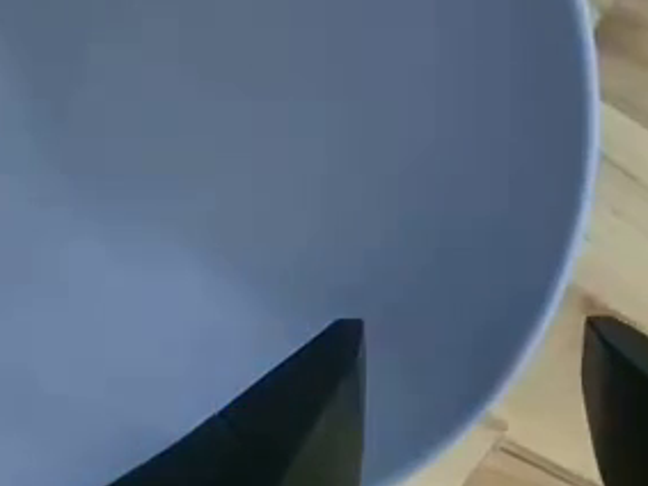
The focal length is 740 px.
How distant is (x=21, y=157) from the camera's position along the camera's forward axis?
19.0 centimetres

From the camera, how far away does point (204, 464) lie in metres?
0.066

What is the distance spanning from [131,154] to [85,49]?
27 millimetres

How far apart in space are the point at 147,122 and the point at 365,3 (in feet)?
0.202

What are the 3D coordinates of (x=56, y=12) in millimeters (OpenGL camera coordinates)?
(-62, 54, -181)

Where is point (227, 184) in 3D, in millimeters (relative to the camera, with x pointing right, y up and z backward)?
(-23, 14, -187)

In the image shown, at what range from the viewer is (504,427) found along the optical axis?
20.5cm

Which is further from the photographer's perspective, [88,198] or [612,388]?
[88,198]

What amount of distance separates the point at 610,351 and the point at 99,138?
0.461ft

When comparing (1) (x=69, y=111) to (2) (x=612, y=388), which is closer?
(2) (x=612, y=388)

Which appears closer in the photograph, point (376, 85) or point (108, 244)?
point (376, 85)

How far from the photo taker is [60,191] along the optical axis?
0.191 metres

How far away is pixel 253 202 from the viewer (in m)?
0.186

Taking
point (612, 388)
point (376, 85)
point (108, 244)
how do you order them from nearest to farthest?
point (612, 388)
point (376, 85)
point (108, 244)

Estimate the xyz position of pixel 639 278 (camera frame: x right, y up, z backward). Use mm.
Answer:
(83, -9, -187)

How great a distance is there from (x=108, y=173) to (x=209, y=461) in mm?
136

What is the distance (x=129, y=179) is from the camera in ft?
0.625

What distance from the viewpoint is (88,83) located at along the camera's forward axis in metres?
0.186

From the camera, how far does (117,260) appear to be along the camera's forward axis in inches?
7.44

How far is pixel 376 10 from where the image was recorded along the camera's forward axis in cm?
16.4

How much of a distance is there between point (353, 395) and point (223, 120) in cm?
10.8

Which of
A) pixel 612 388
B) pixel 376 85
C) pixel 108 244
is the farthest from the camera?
pixel 108 244
